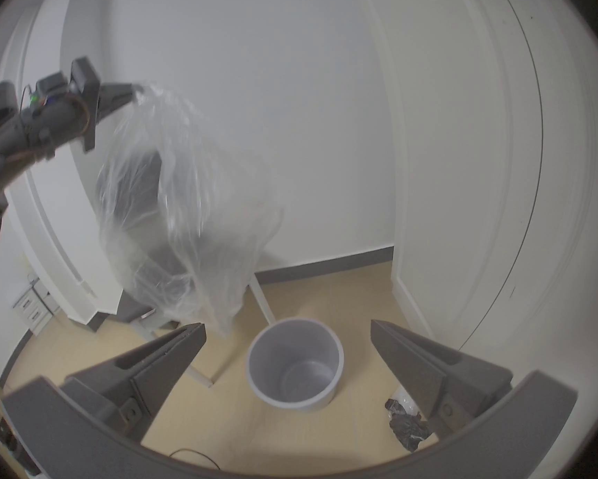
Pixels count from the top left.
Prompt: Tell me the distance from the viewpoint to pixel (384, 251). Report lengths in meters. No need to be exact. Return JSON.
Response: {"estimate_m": 0.88}

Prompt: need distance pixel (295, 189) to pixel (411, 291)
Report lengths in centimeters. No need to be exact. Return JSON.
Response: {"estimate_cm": 57}

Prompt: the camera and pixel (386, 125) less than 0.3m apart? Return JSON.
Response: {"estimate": false}

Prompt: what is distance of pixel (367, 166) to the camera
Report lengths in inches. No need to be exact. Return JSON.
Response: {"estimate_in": 26}

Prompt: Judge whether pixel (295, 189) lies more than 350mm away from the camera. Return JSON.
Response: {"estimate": true}

